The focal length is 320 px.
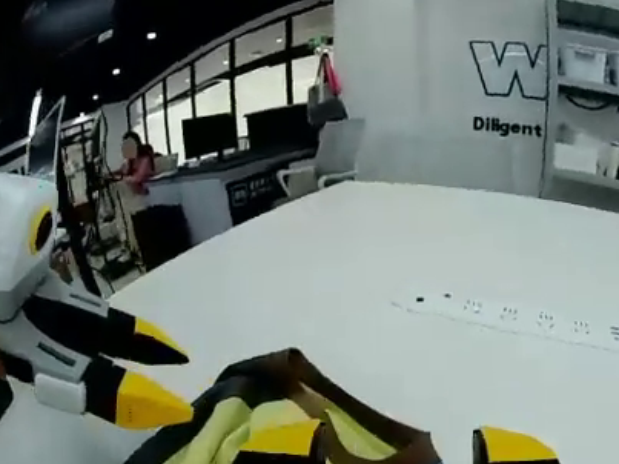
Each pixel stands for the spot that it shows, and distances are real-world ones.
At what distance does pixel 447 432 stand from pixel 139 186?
310.6cm

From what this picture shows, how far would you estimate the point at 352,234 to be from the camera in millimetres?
572

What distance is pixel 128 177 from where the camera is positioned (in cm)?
271.1

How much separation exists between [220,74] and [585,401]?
15.858ft

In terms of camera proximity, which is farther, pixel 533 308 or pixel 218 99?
pixel 218 99

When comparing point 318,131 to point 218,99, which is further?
point 218,99

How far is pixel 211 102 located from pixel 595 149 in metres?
4.52

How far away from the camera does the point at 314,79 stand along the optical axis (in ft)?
10.88

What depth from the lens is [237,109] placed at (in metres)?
4.05

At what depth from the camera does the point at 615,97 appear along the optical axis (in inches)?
49.08

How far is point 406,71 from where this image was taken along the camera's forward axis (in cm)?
215.4

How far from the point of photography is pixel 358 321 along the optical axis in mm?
324

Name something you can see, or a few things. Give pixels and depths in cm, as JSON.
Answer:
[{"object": "garment", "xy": [254, 455], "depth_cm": 7.5}, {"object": "white power strip", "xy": [513, 314], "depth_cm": 28.4}]

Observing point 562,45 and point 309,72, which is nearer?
point 562,45

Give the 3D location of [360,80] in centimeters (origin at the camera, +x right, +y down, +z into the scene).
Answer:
(32.9, -120.4, 234.6)

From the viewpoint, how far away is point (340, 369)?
261 mm

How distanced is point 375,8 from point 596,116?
1852 millimetres

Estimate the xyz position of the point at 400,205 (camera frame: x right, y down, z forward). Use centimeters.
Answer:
(20.5, -6.4, 71.9)
